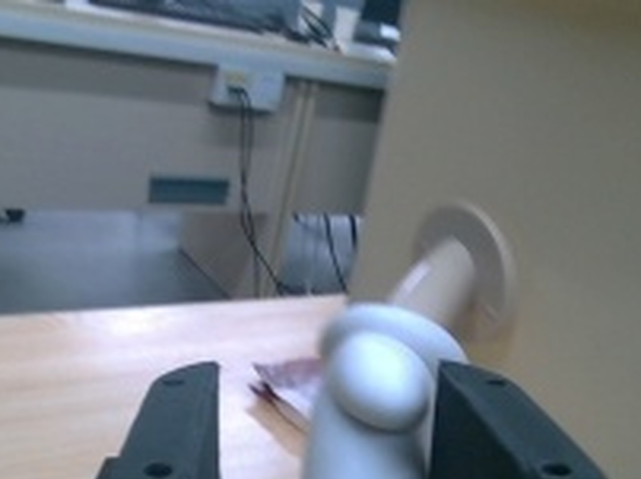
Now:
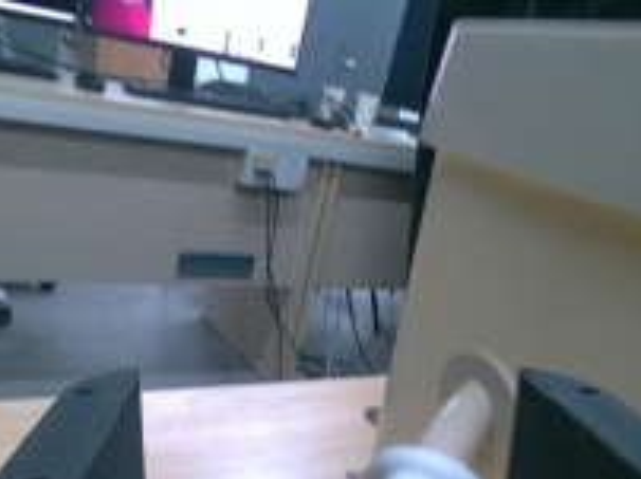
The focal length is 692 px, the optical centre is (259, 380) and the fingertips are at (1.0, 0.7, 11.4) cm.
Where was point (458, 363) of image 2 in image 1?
[435, 219]
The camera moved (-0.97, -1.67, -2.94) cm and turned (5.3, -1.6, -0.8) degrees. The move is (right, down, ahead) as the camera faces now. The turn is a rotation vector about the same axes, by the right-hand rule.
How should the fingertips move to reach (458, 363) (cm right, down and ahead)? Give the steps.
Same point in image 1: (435, 219)
Lens distortion: small
With the camera's turn undone = (435, 219) rotated by (-5.3, 1.6, 0.8) degrees = (454, 287)
Shift in y = 287 - 363 = -76 px
Pixels from centre = 287 - 380 = -93 px
Depth = (focal length * move down - pixels from centre * move ahead) / shift = (692 * (-1.67) - (-93) * (-2.94)) / (-76) = (-1155.64 - 273.42) / (-76) = -1429.06 / (-76) = 18.8 cm
Right of the camera = (x - centre x) * depth / focal length = (458 - 259) * 18.8 / 692 = 5.4 cm
Down from the camera = (y - centre y) * depth / focal length = (363 - 380) * 18.8 / 692 = -0.5 cm
Offset = (right, down, depth) - fingertips = (5.4, -0.5, 18.8) - (1.0, 0.7, 11.4) = (4.4, -1.2, 7.4) cm
Is that point where the fingertips would close? no
